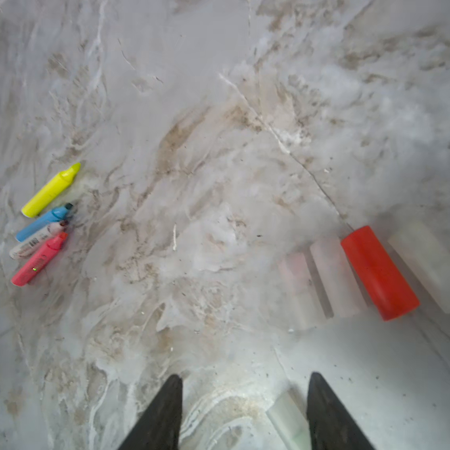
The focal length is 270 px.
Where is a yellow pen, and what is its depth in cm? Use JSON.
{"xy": [50, 190], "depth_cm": 30.0}
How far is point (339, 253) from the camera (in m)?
0.13
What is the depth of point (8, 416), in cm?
33.0
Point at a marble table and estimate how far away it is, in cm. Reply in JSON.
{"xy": [200, 123], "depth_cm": 20.1}
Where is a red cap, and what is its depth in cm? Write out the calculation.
Pixel: (379, 272)
Endpoints: (362, 283), (394, 264)
Size in pixels = √((394 − 362)² + (283 − 264)²) = 37 px
True size ≈ 1.5 cm
Distance = focal length × true size / size in pixels = 270 × 1.5 / 37 = 10.9 cm
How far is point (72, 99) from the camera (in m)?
0.32
